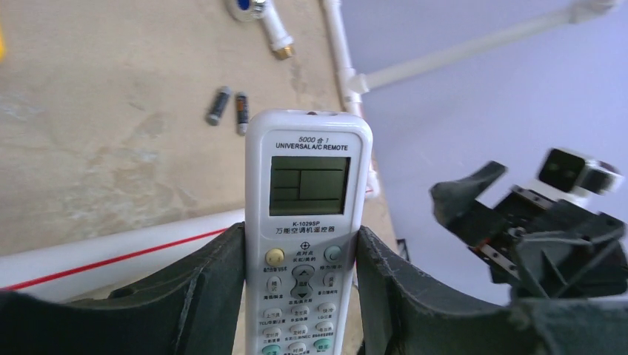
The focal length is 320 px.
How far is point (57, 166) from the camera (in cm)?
16.4
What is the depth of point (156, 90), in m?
0.228
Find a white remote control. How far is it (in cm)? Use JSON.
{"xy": [308, 147], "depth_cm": 11.8}
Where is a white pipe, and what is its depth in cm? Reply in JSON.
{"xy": [55, 273], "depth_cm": 13.3}
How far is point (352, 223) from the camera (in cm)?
13.3
